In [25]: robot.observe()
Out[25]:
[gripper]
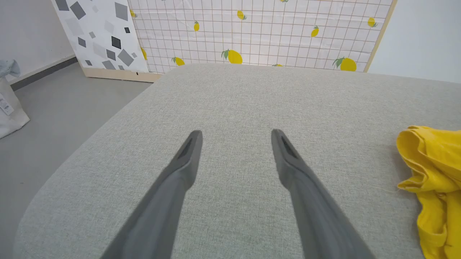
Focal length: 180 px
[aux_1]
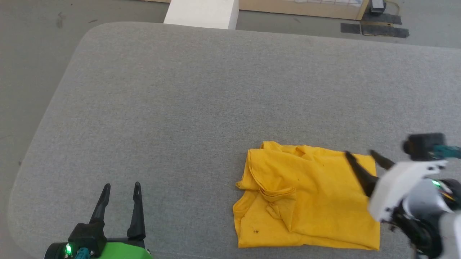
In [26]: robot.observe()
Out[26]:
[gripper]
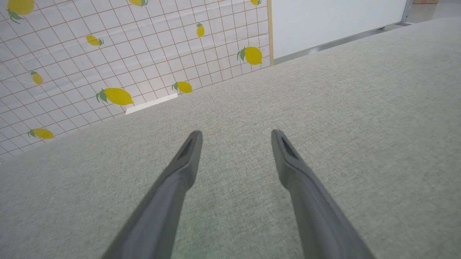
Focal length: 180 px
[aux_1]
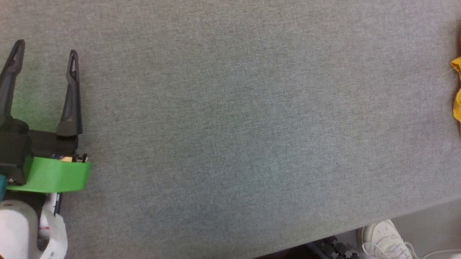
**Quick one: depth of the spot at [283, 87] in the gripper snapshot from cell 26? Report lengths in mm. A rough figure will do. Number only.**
224

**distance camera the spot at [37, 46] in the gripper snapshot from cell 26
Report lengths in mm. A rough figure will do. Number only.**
507

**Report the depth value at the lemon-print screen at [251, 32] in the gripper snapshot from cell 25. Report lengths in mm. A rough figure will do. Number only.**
865

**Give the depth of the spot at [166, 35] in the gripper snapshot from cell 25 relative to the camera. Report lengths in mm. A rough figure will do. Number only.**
946

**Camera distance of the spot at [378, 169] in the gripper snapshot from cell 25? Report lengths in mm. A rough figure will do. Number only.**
200

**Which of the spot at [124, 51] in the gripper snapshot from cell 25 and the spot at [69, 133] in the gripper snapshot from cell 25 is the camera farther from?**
spot at [124, 51] in the gripper snapshot from cell 25

